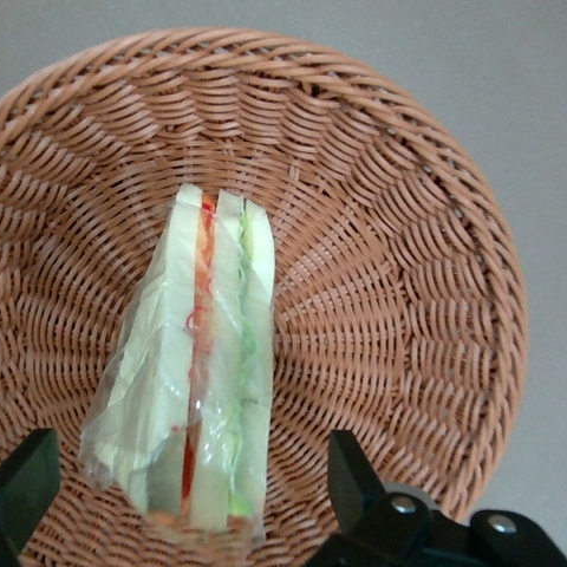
### Which way, and how far, should the hand shift sideways to be centered on the reddish-brown wicker basket at column 405, row 236, in inches? Roughly is fine.
right 4 inches

### In the wrist camera image, what side-to-side and up-down translation aligns the tool tip with the sandwich at column 199, row 366, in inches? Roughly is fine.
right 0 inches, then up 1 inch

### What's the approach-axis offset to the reddish-brown wicker basket at column 405, row 236 from the fingertips, in inches? Roughly is fine.
3 inches

### In this picture, how far from the camera is the sandwich at column 199, row 366, in inches? Roughly is fine.
6 inches

### In the wrist camera's image, what's the vertical gap between the reddish-brown wicker basket at column 405, row 236 and the gripper's pointing direction, in inches? Roughly is fine.
up 3 inches

